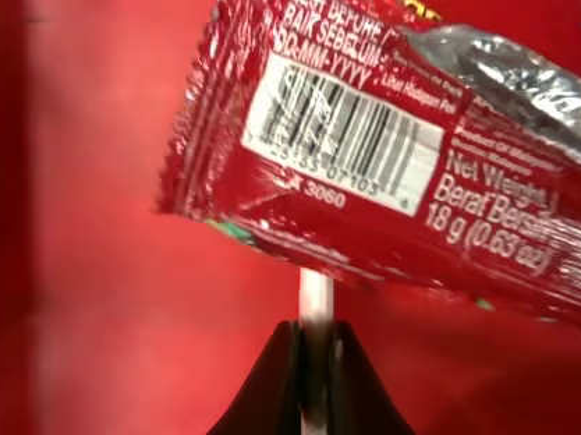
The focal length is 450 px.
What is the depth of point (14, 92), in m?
0.111
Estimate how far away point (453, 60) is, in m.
0.092
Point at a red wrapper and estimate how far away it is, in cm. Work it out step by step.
Position in the image: (393, 149)
Edge pixels: (447, 287), (538, 57)
Size in the image = sqrt((538 - 447)^2 + (287 - 57)^2) = 247 px
Real size: about 5.2 cm
Depth = focal length * real size / size in the image = 450 * 5.2 / 247 = 9.5 cm
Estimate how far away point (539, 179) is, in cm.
9.4
